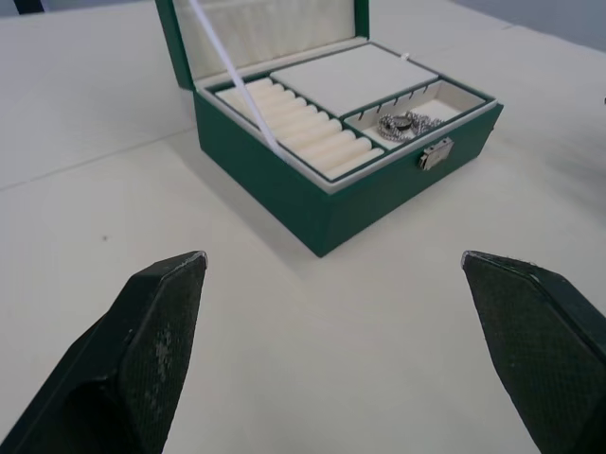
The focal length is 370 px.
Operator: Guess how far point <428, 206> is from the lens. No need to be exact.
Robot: Approximately 0.33 m.
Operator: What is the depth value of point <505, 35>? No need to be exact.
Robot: It's 0.65 m away.
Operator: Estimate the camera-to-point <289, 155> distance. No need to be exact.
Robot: Its depth is about 0.25 m.
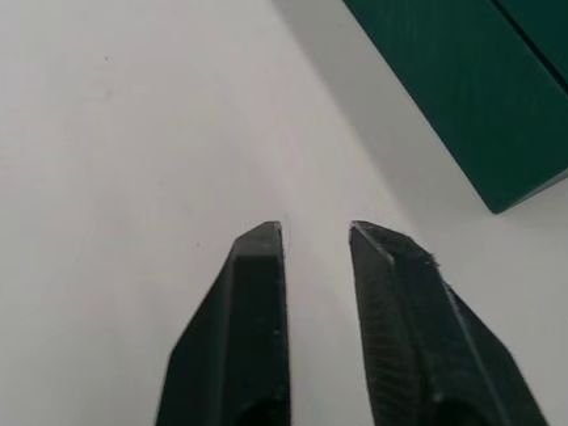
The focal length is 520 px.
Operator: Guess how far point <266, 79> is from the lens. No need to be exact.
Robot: Approximately 0.21 m.
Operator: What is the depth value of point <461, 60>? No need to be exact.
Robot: It's 0.19 m away.
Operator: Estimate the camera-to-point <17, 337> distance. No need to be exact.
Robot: Its depth is about 0.16 m.
